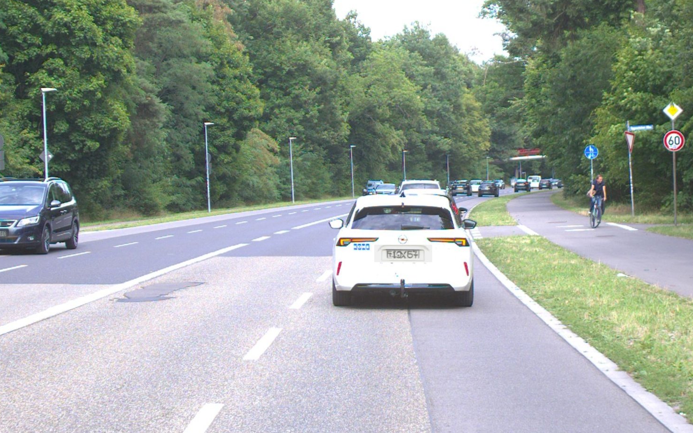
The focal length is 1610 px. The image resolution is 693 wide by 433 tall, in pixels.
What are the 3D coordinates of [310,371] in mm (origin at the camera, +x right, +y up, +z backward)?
(-292, -1263, -13223)

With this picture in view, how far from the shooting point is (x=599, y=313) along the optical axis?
19024 mm

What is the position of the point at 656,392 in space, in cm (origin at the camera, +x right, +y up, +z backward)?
(231, -130, -1204)

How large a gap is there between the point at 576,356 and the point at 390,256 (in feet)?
15.4

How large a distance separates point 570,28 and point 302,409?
62308 millimetres

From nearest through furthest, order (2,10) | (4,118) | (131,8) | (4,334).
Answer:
(4,334) < (4,118) < (2,10) < (131,8)

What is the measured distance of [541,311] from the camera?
19826 mm

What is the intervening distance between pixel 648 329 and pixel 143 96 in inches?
2387

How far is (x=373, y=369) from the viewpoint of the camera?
1341 cm

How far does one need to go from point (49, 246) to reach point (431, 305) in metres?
18.1

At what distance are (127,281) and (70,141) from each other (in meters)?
45.1

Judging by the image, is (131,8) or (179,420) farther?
(131,8)

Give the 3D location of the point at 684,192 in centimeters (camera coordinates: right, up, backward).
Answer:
(1308, 92, -6257)

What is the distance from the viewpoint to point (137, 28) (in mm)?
70258

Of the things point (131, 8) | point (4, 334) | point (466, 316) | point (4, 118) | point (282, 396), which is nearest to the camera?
point (282, 396)

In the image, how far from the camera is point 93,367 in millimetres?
13384

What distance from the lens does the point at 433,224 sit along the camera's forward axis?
19248 mm

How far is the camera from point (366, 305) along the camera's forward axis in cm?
2050

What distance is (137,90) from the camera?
75.6 metres

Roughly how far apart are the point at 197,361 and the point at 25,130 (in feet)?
172

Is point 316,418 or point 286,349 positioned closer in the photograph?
point 316,418

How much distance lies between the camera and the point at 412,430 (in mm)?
10044

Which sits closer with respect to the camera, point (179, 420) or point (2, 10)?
point (179, 420)
